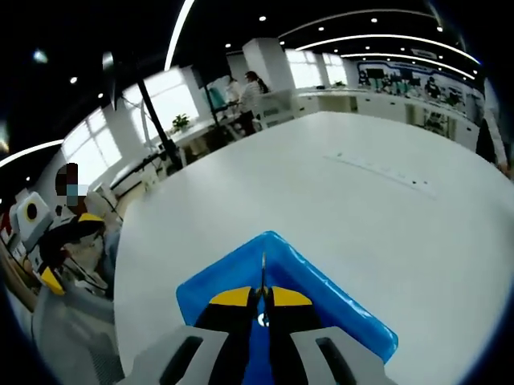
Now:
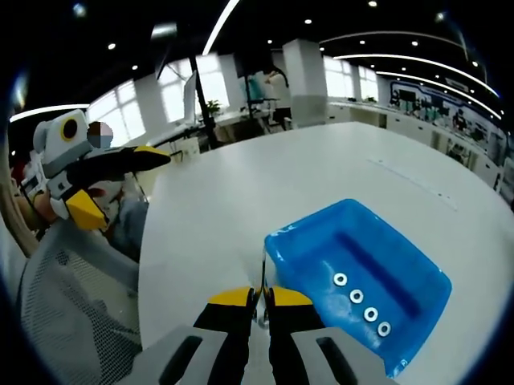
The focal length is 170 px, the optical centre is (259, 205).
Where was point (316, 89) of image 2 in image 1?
[282, 84]
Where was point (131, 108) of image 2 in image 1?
[104, 136]
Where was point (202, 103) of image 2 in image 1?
[158, 126]
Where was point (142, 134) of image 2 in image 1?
[119, 160]
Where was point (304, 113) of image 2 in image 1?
[271, 111]
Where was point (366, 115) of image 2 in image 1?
[336, 100]
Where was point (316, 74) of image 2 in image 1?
[279, 69]
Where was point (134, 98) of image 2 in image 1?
[105, 125]
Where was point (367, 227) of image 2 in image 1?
[292, 263]
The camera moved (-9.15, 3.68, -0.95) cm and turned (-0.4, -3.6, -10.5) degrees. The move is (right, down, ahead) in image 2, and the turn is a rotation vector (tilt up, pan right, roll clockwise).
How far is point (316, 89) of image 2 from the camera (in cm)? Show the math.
Same point in image 1: (282, 84)
Lens distortion: too large to triangulate
Depth by eye ≈ 304.1 cm
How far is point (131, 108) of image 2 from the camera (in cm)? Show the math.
Same point in image 1: (104, 136)
Lens distortion: too large to triangulate
Depth by eye ≈ 264.3 cm
